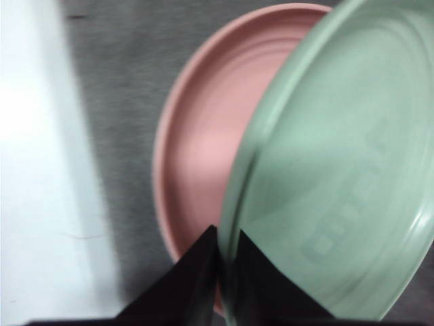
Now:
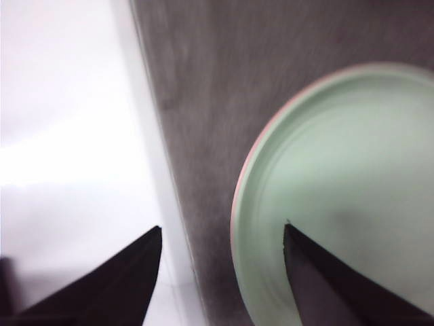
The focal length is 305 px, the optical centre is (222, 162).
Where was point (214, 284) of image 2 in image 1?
[129, 237]
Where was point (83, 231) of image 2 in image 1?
out of view
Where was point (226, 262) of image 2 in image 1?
[146, 212]
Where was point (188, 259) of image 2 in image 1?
[97, 207]
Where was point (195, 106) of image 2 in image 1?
[119, 17]
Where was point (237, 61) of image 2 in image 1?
out of view
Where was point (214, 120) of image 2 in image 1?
[143, 39]
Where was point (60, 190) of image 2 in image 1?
out of view
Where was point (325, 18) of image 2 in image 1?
out of view
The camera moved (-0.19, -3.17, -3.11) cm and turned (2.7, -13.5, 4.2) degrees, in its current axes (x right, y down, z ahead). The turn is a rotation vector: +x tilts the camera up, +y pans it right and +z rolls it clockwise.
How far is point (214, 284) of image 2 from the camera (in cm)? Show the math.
In image 1: (129, 237)
Lens distortion: small
Without the rotation = (129, 237) rotated by (-2.7, 13.5, -4.2) degrees = (209, 253)
Parallax in y = 253 - 284 = -31 px
Pixels from centre = 253 - 162 = 91 px
Depth = (focal length · move down - pixels from centre · move ahead) / parallax = (305 · (-3.17) - 91 · (-3.11)) / (-31) = (-966.85 - (-283.01)) / (-31) = -683.84 / (-31) = 22.1 cm
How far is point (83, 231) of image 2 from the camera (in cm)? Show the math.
In image 1: out of view, so can't triangulate
Estimated depth ≈ 21.7 cm
